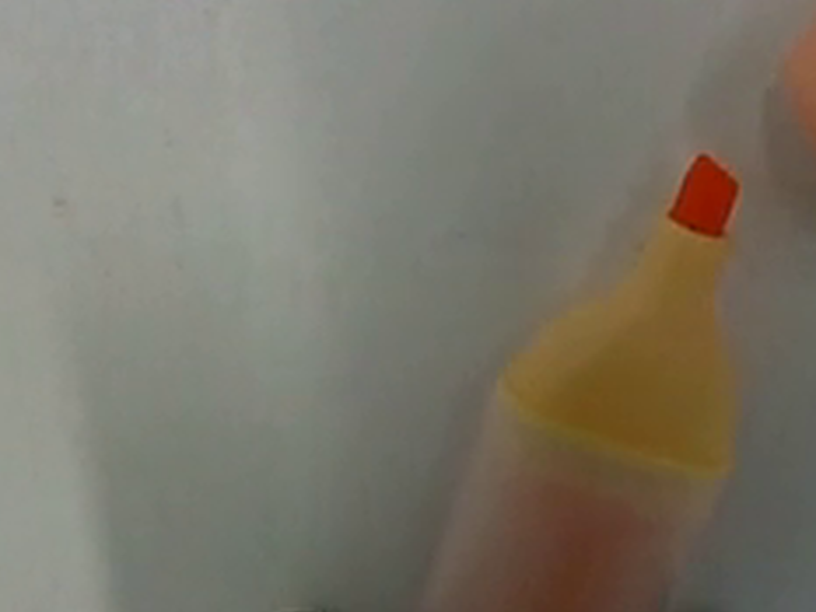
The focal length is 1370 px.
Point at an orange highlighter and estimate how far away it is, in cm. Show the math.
Location: (604, 459)
Endpoints: (462, 497), (666, 590)
Apparent size = sqrt((666 - 462)^2 + (590 - 497)^2) = 224 px
Physical size: about 2.2 cm
Depth = focal length * physical size / apparent size = 1370 * 2.2 / 224 = 13.5 cm
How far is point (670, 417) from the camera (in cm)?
12.7
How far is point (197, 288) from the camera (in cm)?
13.2
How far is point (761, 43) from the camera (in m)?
0.119
